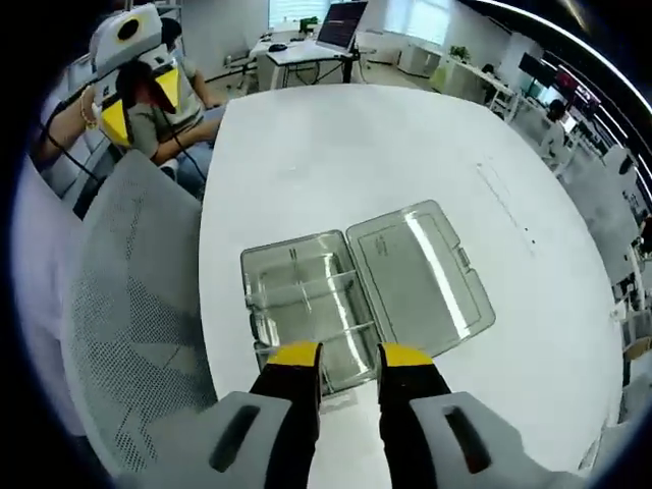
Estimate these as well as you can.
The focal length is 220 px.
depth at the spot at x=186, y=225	26.9 centimetres
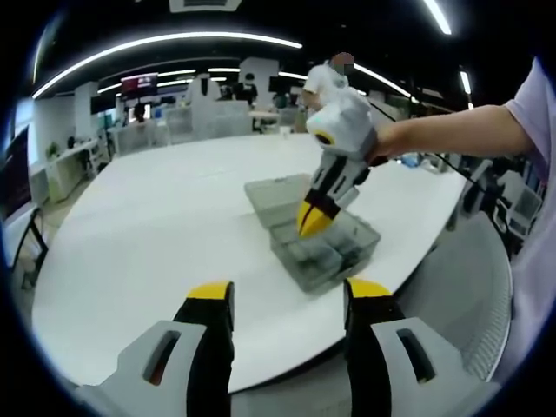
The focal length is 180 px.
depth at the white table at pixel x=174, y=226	34.2 centimetres
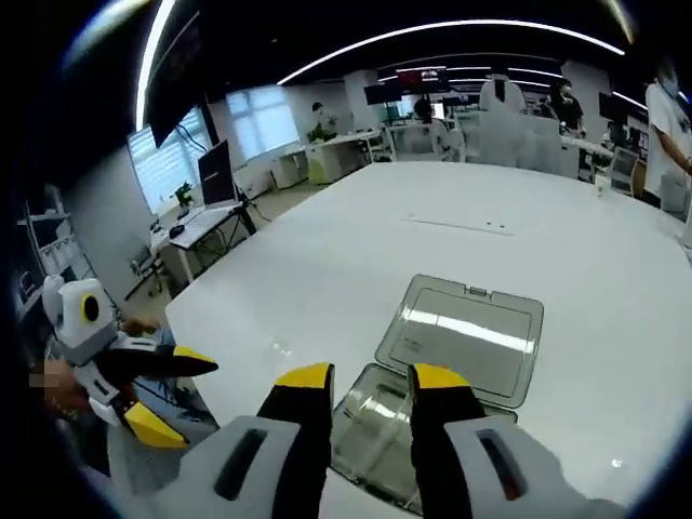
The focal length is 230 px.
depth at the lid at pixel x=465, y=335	21.5 centimetres
